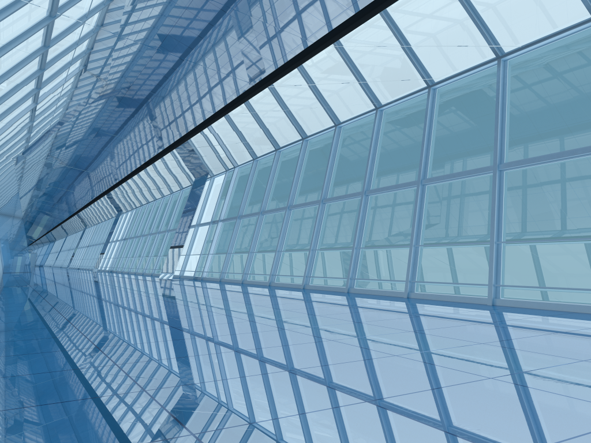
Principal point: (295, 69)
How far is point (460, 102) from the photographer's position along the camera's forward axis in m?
52.7

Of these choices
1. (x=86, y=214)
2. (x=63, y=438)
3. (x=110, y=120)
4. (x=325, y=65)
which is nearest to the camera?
(x=63, y=438)

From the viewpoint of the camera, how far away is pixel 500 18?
7216 millimetres

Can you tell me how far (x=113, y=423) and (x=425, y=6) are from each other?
5.11 metres

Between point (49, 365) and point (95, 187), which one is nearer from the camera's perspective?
point (49, 365)

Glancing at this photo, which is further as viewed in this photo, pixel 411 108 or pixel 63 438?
pixel 411 108

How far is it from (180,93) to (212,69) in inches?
60.1

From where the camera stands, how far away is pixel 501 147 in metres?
9.06

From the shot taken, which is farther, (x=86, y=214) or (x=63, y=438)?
(x=86, y=214)

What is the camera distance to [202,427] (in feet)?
7.80

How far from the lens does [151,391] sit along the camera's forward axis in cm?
304

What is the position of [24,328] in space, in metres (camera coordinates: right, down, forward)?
(-3.36, 3.22, 6.06)

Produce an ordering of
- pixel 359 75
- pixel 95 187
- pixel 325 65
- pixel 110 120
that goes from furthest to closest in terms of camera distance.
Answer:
pixel 95 187 > pixel 110 120 > pixel 359 75 > pixel 325 65

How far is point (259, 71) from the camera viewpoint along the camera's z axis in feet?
26.1

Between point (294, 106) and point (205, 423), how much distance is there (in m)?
8.33

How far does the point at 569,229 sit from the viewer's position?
165 feet

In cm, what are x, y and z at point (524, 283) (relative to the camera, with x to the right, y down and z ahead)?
(2218, 2072, 4725)

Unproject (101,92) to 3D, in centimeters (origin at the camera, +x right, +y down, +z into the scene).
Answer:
(-394, 46, 995)

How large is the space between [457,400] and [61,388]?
8.11ft

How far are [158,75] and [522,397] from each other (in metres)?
7.25

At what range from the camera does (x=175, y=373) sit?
3.52m

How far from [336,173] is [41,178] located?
1037 inches

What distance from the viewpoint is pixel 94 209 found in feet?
97.1
